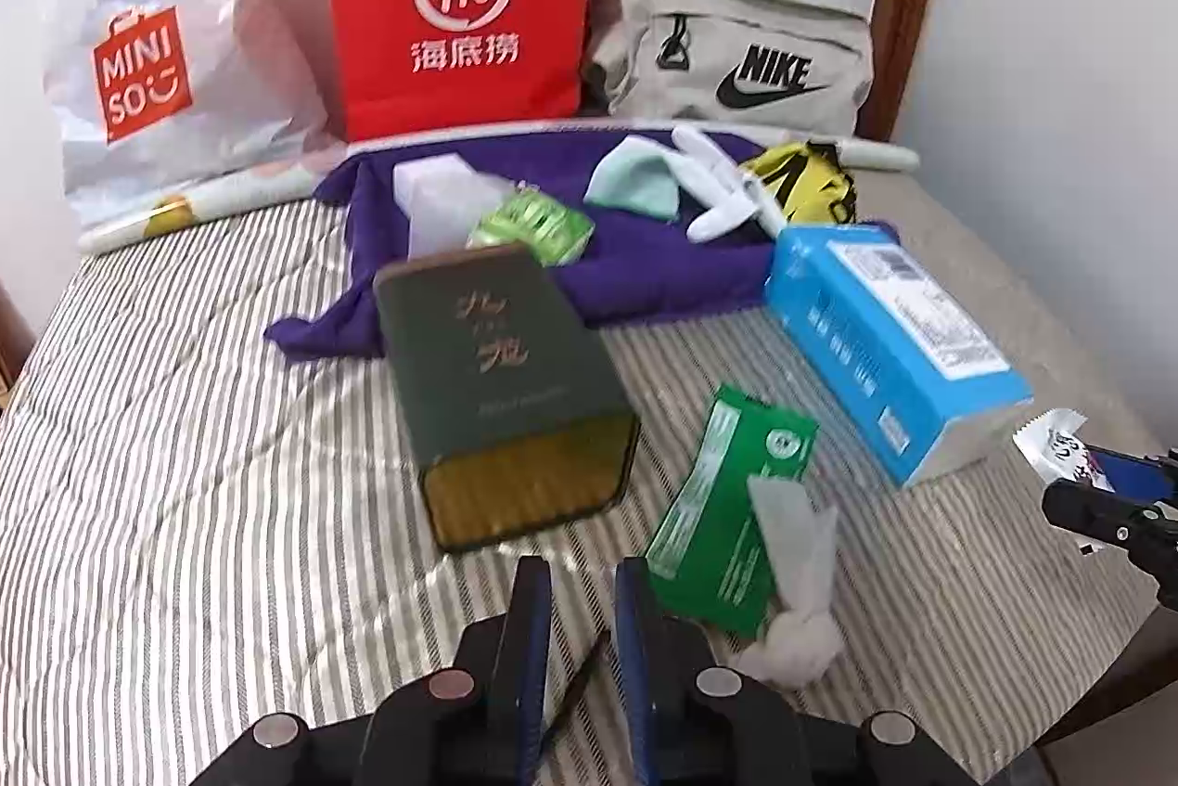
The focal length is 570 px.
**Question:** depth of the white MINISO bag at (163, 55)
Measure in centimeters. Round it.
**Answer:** 27cm

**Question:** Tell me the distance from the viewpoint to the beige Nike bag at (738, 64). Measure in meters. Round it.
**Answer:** 0.47m

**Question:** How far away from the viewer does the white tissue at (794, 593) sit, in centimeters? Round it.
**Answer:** 21cm

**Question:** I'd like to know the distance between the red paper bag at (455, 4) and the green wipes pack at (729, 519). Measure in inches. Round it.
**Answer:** 18in

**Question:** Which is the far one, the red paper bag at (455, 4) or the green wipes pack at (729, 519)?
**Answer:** the red paper bag

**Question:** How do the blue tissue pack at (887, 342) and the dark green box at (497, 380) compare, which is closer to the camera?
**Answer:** the dark green box

